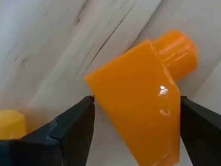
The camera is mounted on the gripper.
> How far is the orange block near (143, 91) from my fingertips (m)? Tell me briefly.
The orange block near (143, 91) is 0.024 m away.
